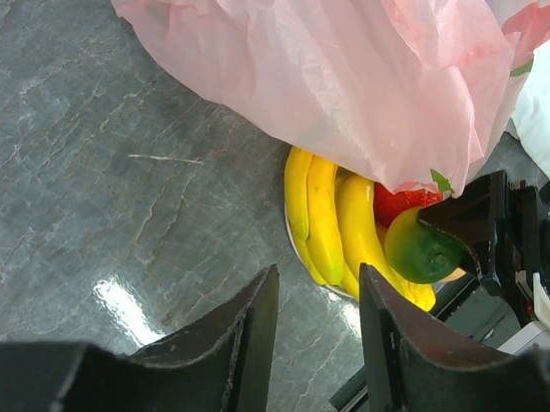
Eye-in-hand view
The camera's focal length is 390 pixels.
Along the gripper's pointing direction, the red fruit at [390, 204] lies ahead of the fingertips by 0.19 m.
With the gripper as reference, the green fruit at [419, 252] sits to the right.
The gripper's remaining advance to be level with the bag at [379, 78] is 0.17 m.
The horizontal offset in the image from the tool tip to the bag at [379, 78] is 0.04 m to the right.
